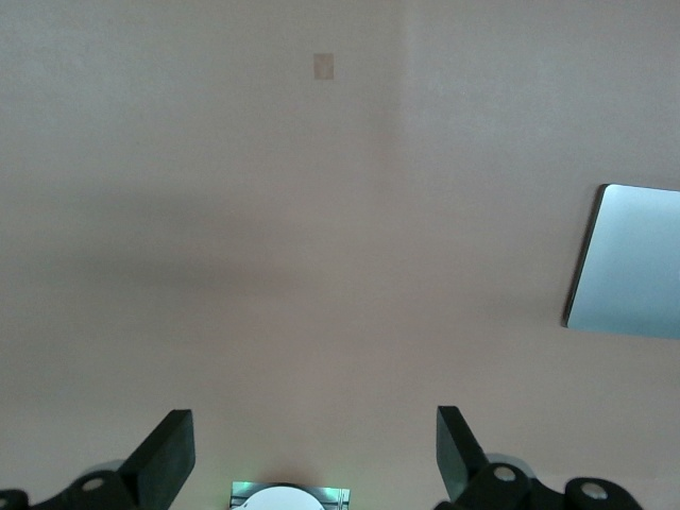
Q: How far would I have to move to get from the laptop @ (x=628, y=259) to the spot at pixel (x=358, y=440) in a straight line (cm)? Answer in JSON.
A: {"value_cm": 47.6}
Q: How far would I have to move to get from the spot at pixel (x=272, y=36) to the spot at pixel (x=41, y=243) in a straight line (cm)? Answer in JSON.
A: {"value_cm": 41.0}
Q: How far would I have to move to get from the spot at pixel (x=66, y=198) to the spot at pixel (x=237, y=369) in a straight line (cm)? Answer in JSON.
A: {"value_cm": 32.7}
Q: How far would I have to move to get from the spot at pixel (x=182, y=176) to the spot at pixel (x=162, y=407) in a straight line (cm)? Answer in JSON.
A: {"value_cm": 35.5}
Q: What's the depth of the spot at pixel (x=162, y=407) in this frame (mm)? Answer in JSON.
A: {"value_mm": 627}
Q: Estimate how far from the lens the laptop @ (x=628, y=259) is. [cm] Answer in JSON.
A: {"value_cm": 56.5}
